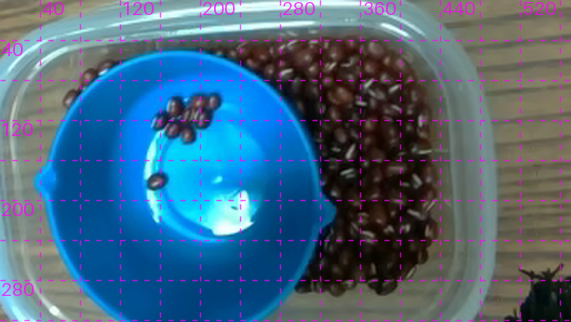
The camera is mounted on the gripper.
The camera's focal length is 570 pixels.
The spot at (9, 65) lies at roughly 16.9 cm from the camera.
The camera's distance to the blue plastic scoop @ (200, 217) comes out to 22.3 cm.
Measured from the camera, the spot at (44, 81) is 17.8 cm away.
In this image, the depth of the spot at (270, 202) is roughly 21.3 cm.
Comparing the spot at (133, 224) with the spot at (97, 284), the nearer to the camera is the spot at (97, 284).
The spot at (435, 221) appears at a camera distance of 19.7 cm.
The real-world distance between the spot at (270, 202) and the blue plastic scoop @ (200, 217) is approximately 3.0 cm.
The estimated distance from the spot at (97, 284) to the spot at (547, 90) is 18.3 cm.
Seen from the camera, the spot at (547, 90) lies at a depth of 22.9 cm.
